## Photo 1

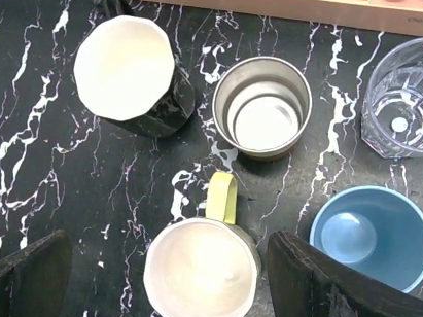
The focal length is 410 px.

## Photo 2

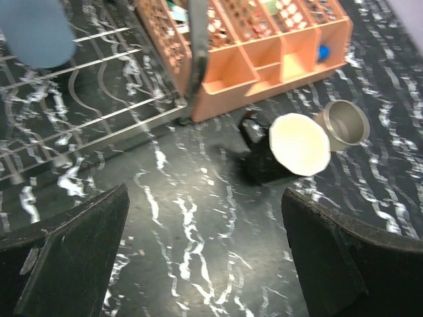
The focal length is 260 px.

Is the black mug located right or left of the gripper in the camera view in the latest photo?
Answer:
Right
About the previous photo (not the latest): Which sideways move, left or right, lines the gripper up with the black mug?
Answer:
Left
